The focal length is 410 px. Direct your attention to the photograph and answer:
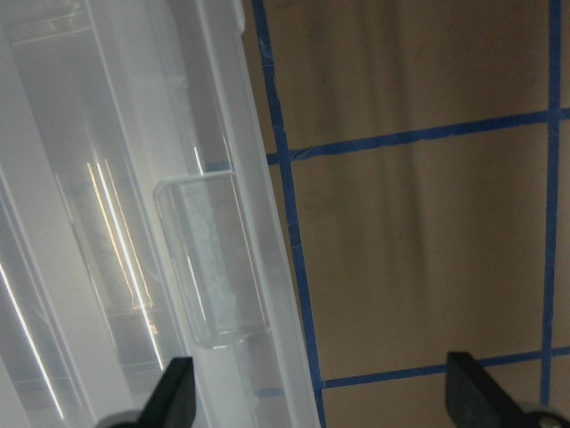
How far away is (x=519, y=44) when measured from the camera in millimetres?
340

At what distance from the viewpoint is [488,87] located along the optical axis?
34.9 centimetres

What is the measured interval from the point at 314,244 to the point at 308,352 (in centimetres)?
11.7

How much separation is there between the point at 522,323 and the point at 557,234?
0.095 meters

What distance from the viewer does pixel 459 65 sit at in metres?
0.344

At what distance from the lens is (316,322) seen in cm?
41.1

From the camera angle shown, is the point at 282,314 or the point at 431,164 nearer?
the point at 282,314

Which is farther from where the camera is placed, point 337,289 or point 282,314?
point 337,289

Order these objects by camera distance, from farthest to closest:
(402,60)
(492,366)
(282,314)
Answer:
(492,366)
(402,60)
(282,314)

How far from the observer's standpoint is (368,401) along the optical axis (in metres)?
0.438

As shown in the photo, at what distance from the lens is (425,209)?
0.379 m

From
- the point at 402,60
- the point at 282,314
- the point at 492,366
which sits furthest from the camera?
the point at 492,366

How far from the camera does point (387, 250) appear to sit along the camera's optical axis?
39.0cm

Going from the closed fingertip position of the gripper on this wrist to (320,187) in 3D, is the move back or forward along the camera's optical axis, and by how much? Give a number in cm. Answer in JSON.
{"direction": "forward", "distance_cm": 21.2}

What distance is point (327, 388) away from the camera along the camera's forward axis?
43.3 centimetres

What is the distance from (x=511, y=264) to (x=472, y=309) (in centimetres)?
5.8

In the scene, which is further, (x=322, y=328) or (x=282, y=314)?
(x=322, y=328)

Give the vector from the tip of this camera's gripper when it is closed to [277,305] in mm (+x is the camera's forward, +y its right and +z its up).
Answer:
(57, -17, 10)

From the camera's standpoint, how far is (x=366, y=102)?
1.155ft

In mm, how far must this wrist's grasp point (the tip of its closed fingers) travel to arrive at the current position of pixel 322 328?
260

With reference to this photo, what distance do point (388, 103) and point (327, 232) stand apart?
0.125m

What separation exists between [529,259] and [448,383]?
1.002 feet

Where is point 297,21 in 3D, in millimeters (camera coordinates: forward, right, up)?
(334, 9, 155)

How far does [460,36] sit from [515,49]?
0.156 feet

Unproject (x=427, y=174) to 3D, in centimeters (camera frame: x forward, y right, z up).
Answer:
(37.0, 12.5, 3.5)

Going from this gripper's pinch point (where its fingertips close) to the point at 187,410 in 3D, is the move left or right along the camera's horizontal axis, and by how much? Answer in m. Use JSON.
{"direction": "left", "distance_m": 0.044}

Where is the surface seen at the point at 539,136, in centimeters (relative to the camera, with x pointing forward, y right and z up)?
(36.1, 22.1, 6.7)
